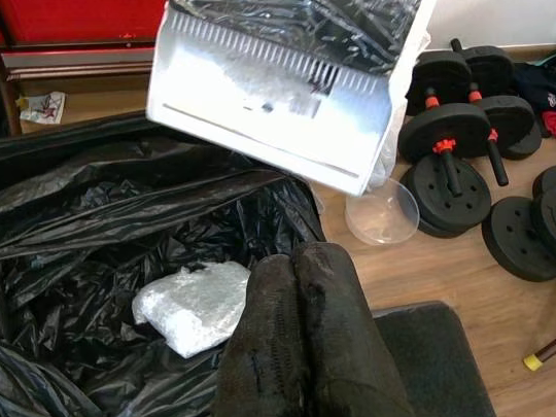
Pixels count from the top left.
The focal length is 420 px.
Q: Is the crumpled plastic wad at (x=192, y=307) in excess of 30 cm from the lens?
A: Yes.
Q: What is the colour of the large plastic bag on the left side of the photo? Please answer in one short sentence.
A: The large plastic bag is black.
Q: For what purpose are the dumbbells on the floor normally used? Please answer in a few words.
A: Strength training
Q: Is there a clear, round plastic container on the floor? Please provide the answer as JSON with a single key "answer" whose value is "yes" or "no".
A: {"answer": "yes"}
